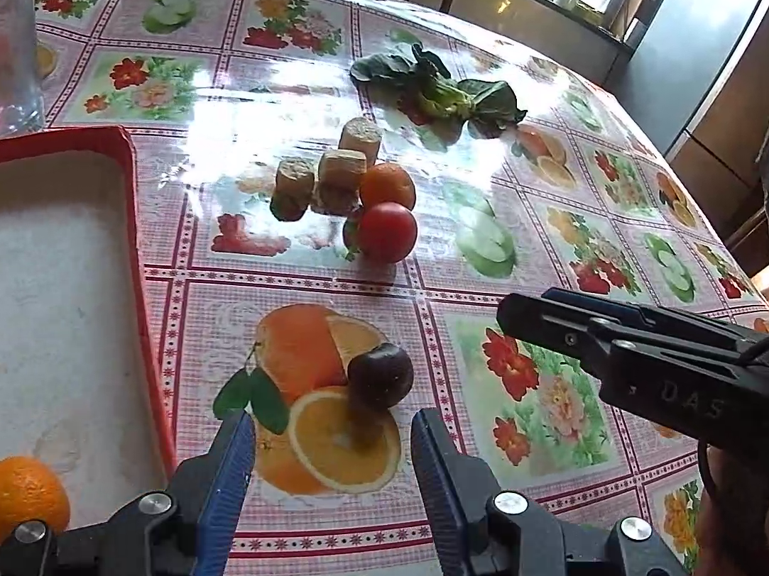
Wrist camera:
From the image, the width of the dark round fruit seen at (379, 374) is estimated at 1.1 inches.
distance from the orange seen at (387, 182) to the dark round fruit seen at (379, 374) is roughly 4.6 inches
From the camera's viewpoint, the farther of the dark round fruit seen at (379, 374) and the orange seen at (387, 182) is the orange.
